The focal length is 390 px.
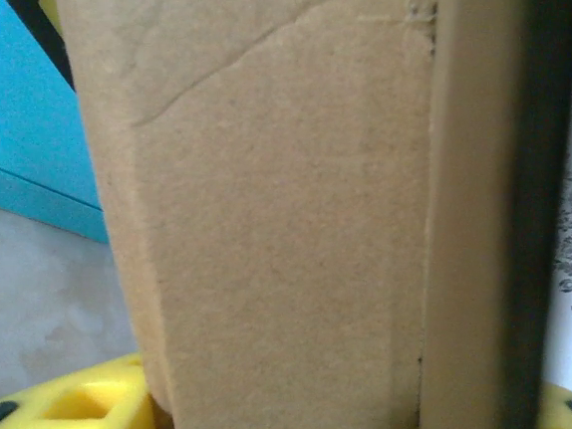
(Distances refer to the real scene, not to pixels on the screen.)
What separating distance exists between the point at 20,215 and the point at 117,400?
0.220 m

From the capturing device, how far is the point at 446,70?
45mm

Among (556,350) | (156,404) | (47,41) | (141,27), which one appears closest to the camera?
(141,27)

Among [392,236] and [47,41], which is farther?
[47,41]

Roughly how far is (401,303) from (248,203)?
0.084 ft

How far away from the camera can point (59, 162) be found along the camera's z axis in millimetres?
254

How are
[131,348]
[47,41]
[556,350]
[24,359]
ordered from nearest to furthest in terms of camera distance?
[47,41] < [24,359] < [131,348] < [556,350]

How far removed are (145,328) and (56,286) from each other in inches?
8.78

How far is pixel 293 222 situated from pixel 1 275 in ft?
0.761

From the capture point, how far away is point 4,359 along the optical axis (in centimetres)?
19.7

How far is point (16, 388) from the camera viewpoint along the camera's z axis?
0.195 meters

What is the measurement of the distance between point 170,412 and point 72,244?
24.7 cm

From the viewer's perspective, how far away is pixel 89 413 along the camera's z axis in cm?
7.1

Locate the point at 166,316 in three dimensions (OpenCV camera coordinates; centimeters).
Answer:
(-1.6, 1.4, 5.3)

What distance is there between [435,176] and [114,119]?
0.132 ft

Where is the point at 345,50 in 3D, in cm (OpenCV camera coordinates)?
(0.7, -1.9, 4.6)

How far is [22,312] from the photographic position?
21.6cm

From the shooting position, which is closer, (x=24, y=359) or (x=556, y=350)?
(x=24, y=359)

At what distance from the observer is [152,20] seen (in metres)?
0.044

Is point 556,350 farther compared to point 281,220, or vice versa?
point 556,350

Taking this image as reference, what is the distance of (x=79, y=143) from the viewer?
0.281m

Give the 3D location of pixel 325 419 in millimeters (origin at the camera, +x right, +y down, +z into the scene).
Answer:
(6, 32, 60)

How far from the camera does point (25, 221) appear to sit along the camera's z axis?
0.246 metres
